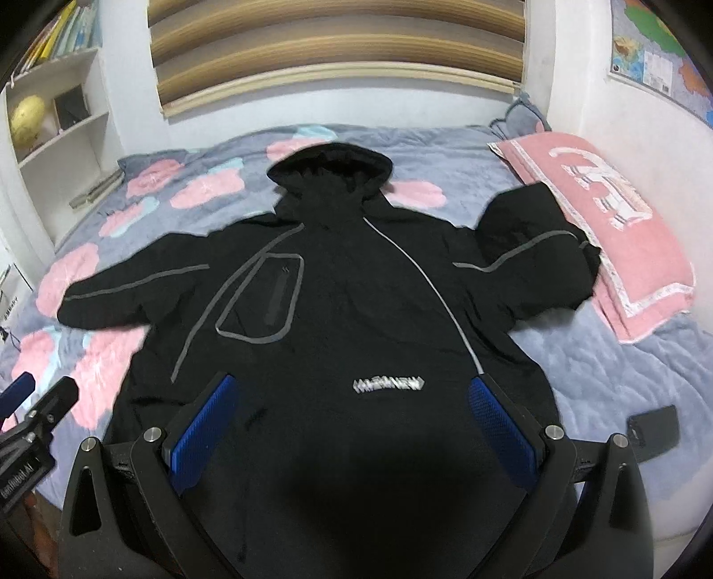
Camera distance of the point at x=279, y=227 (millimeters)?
Depth: 500 millimeters.

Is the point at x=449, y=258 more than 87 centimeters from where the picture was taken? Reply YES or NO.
NO

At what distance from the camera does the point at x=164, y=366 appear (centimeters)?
29.9 centimeters from the camera.

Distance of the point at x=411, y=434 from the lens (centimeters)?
Close to 24.0 centimeters.

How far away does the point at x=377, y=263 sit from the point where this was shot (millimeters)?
429 millimeters from the camera.

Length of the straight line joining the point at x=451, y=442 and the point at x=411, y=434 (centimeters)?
Close to 4.1 centimeters.

